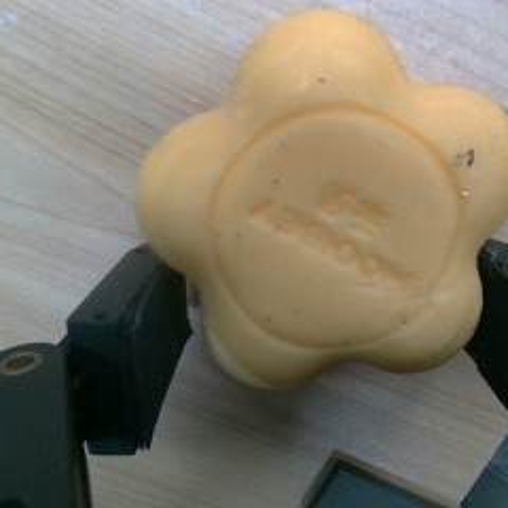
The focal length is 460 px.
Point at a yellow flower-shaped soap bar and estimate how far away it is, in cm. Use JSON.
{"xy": [329, 193], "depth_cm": 6.1}
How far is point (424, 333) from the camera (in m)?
0.072
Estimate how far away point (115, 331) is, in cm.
6.3
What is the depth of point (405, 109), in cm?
6.1
